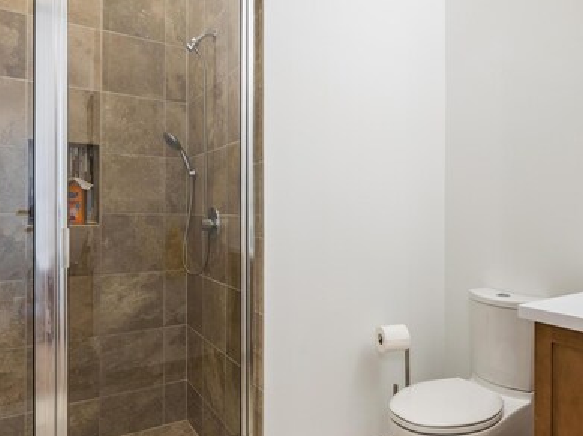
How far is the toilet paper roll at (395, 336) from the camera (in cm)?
190.3
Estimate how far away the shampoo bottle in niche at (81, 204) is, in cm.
148.8
